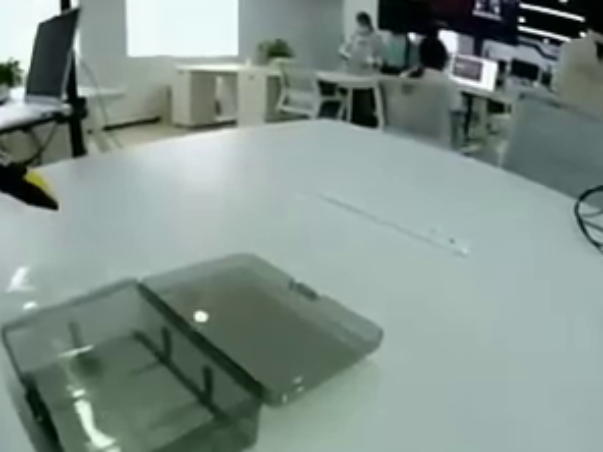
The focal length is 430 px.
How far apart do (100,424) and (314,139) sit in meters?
0.93

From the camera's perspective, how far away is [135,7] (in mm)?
4455

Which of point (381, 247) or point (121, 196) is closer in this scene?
point (381, 247)

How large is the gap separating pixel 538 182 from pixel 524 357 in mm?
874

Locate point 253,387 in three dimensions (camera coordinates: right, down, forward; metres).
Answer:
(-0.026, 0.091, 0.230)

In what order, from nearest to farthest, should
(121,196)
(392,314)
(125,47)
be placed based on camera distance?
1. (392,314)
2. (121,196)
3. (125,47)

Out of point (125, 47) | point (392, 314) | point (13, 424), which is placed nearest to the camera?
point (13, 424)

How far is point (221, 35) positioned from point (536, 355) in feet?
18.79

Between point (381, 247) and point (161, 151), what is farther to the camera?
point (161, 151)

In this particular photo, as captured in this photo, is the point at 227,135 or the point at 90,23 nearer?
the point at 227,135

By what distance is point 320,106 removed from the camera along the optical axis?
366.6cm

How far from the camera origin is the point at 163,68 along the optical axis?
16.119 feet

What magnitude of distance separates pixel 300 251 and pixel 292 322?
172mm

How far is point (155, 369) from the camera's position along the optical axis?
285mm

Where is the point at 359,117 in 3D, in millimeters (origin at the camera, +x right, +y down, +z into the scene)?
(541, -987, 3810)

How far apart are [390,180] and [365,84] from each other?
3.05 metres

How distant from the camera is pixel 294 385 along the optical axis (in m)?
0.25

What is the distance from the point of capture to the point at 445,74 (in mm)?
2150

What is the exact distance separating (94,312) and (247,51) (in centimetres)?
586.4

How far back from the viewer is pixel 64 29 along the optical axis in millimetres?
828

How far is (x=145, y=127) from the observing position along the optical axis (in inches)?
191.48

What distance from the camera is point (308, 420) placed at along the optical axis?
261mm

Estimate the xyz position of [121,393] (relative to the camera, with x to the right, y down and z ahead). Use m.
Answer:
(-0.121, 0.113, 0.259)
